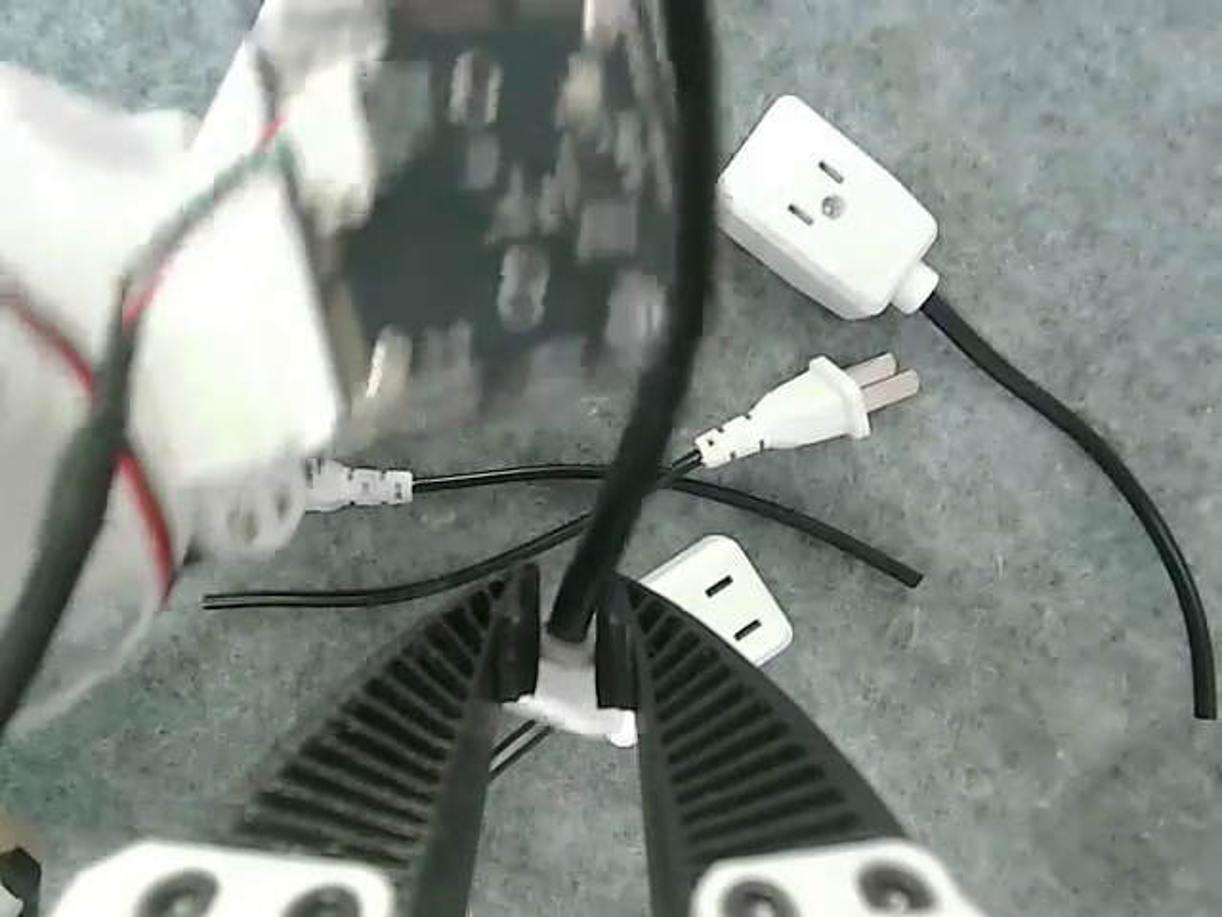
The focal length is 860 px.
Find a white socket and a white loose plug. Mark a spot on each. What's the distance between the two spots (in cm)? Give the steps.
White socket: pixel (716, 598), depth ≈ 19.5 cm
White loose plug: pixel (812, 405), depth ≈ 19.7 cm
Difference across the image ≈ 4.9 cm
Depth difference = 19.7 - 19.5 = 0.2 cm
Straight-line distance = √(difference across the image² + depth difference²) = √(4.9² + 0.2²) = 4.9 cm
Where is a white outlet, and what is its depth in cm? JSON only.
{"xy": [825, 230], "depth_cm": 19.7}
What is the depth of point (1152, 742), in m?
0.22
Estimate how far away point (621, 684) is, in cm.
11.3
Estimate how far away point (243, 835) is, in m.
0.08
